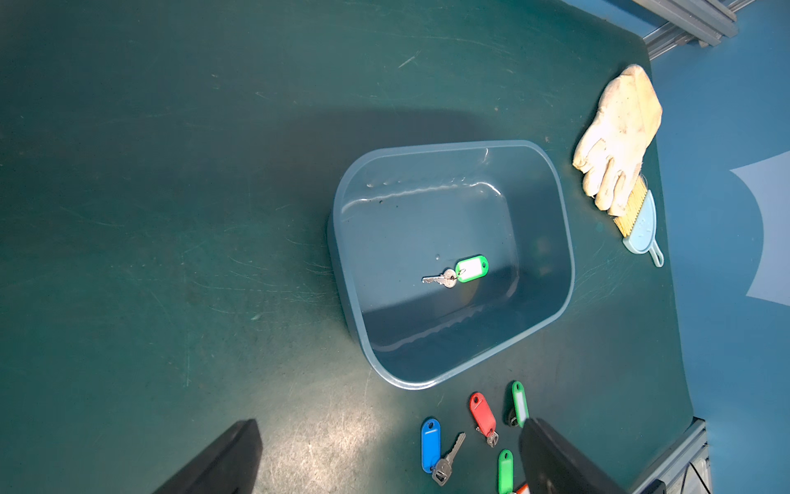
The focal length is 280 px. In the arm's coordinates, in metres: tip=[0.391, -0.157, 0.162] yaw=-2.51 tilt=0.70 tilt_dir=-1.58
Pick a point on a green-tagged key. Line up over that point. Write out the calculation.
Green-tagged key: pixel (470, 268)
Going straight down, the gripper lands at: (310, 338)
Error right in the image ≈ 0.168 m
Error up in the image ≈ 0.057 m
Image right, in the arm's axes = (cos(yaw), sin(yaw)) = (cos(-2.51), sin(-2.51)) = (-0.807, -0.590)
Image up, in the arm's axes = (-sin(yaw), cos(yaw)) = (0.590, -0.807)
Move = error right × image right + error up × image up = 0.168 × (-0.807, -0.590) + 0.057 × (0.590, -0.807) = (-0.102, -0.145) m
New position = tip + move = (0.391, -0.157) + (-0.102, -0.145) = (0.289, -0.302) m
Length of the move = √((-0.102)² + (-0.145)²) = 0.177 m
Lined up before moving (within 0.02 m)? 0.177 ≥ 0.02, so no
